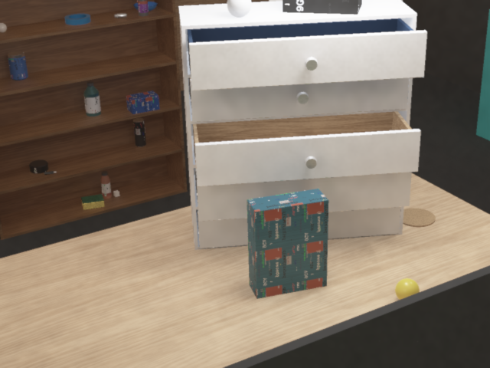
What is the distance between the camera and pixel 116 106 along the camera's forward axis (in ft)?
12.423

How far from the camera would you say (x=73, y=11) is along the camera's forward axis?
3.562m

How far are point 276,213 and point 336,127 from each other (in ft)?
1.175

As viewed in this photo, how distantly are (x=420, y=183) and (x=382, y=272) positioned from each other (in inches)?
19.83

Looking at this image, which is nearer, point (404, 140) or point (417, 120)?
point (404, 140)

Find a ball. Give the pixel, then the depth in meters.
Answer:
[406, 288], 1.734 meters

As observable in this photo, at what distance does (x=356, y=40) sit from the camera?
168.6 centimetres

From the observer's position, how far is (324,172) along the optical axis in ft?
5.918

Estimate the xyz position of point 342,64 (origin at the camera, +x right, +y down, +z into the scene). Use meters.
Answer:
(0.207, -0.252, 1.706)

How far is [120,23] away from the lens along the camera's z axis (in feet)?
11.391

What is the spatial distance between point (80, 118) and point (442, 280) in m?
2.234

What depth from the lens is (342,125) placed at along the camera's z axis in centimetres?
196.3

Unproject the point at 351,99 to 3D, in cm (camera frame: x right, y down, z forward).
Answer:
(24.6, -19.5, 185.3)

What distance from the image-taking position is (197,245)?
6.526 ft

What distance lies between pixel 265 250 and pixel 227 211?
0.565 ft

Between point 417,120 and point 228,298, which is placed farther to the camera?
point 417,120

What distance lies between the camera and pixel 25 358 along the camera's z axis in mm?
1620

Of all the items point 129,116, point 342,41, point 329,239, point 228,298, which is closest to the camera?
point 342,41

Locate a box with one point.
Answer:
(287, 242)
